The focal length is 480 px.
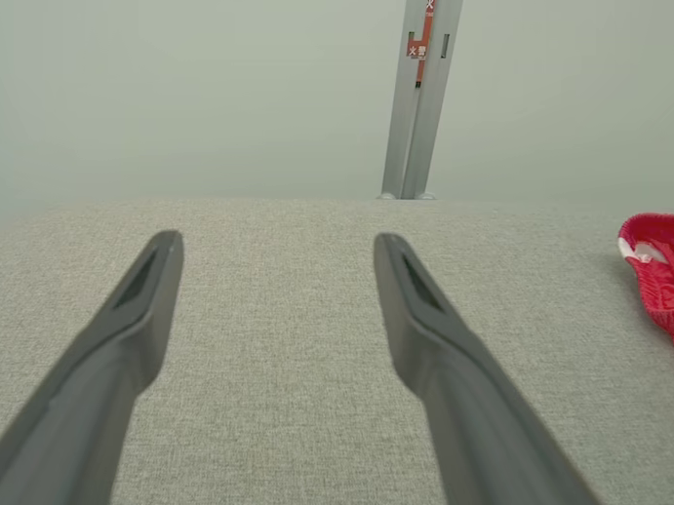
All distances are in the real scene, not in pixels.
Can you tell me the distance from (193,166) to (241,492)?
0.62 metres

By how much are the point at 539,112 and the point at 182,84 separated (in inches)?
22.26

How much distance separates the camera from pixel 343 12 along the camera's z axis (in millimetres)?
673

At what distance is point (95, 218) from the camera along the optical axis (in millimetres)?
426

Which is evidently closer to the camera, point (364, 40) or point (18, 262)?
point (18, 262)

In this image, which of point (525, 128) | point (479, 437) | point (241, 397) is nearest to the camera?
point (479, 437)

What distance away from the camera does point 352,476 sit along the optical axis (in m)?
0.23

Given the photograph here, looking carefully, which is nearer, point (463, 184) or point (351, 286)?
point (351, 286)

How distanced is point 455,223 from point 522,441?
0.41 metres

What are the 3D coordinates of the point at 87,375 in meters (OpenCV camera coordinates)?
(-0.038, 0.019, 0.068)

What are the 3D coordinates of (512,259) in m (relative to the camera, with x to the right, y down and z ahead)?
(0.140, 0.005, 0.408)

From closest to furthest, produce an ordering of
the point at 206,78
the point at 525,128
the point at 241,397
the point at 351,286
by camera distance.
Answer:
the point at 241,397
the point at 351,286
the point at 206,78
the point at 525,128

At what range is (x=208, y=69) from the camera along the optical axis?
68.3 cm

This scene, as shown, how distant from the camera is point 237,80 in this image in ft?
2.29

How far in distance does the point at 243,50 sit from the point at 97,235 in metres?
0.41

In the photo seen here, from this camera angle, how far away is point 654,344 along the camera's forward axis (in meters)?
0.33

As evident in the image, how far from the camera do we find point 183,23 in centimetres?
64.4

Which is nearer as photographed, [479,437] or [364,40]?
[479,437]

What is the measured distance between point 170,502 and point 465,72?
0.71 metres

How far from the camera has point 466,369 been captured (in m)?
0.08

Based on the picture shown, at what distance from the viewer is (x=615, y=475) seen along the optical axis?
0.25m

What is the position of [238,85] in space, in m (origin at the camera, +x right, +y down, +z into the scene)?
(-0.148, -0.257, 0.701)

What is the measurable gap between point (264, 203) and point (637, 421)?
13.20 inches
